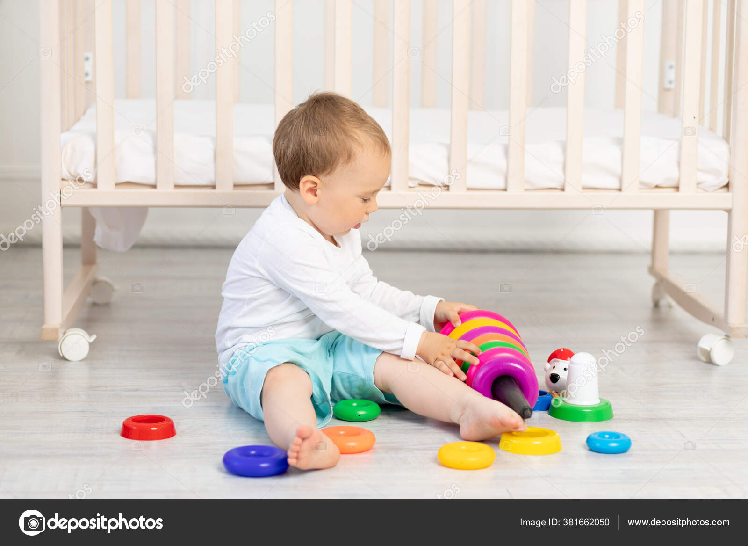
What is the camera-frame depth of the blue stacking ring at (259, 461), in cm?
259.5
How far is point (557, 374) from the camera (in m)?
2.862
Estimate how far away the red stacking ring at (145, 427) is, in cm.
270.9
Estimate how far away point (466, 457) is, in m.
2.627
